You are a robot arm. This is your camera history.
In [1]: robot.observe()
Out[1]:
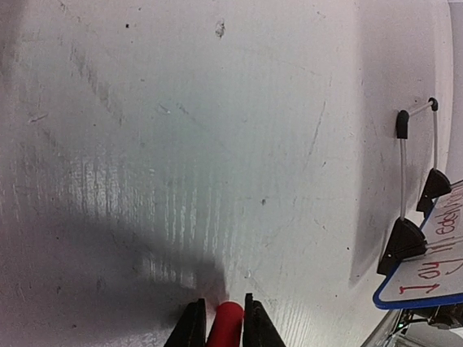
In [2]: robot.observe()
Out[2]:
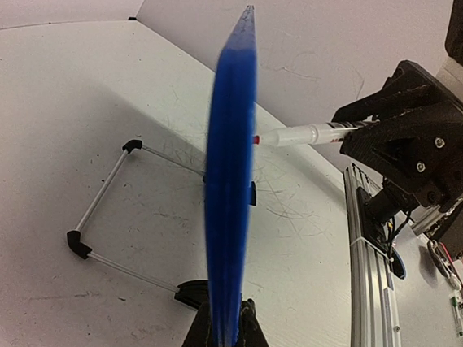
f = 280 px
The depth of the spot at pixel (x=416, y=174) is 15.1 centimeters.
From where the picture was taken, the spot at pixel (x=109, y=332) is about 16.6 centimeters away.
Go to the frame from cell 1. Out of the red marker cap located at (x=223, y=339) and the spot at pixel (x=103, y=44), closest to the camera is the spot at pixel (x=103, y=44).
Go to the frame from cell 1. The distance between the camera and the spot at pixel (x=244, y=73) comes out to 9.2 centimeters.
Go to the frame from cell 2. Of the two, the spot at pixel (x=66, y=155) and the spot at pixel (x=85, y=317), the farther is the spot at pixel (x=66, y=155).
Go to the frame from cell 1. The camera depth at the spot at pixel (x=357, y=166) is 16.4 centimeters.
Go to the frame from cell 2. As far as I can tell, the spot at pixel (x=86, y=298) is 17.4 centimeters from the camera.
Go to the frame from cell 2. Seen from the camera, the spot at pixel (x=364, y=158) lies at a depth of 14.0 centimeters.
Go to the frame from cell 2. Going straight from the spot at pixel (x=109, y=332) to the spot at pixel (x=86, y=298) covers 3.1 centimeters.
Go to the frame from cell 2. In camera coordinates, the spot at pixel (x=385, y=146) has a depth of 14.5 centimeters.
